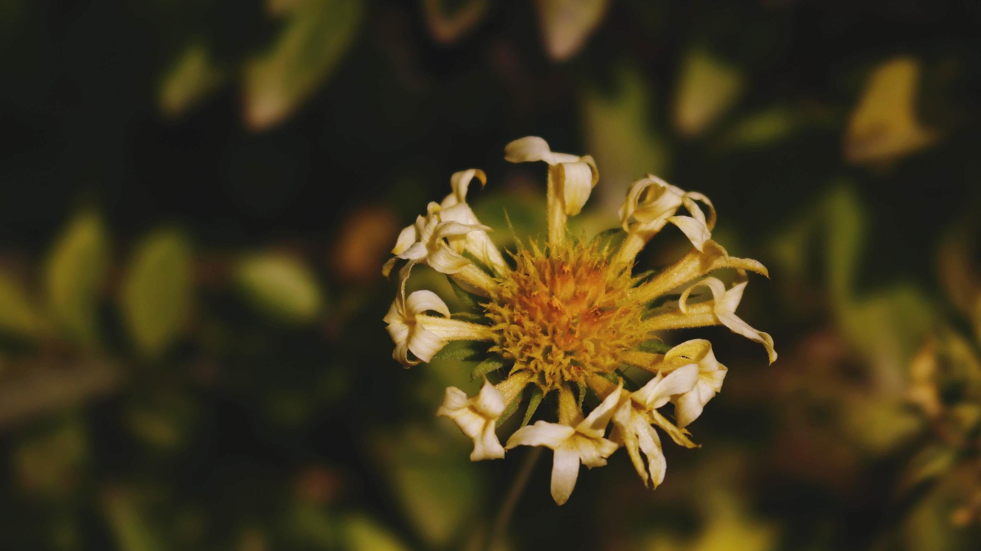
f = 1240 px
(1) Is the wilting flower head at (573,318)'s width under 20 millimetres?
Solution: No.
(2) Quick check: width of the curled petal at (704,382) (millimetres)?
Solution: 7 millimetres.
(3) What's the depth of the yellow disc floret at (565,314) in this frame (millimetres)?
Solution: 158 millimetres.
